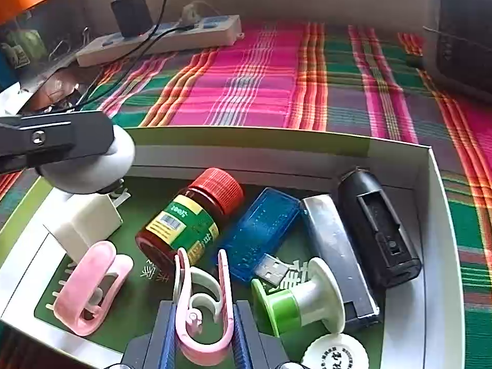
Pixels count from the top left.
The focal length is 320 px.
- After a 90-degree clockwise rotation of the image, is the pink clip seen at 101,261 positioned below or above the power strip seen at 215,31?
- above
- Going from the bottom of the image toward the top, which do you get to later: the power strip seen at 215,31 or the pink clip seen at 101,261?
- the power strip
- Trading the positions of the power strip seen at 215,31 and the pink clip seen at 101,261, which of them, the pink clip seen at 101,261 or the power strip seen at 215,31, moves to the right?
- the pink clip
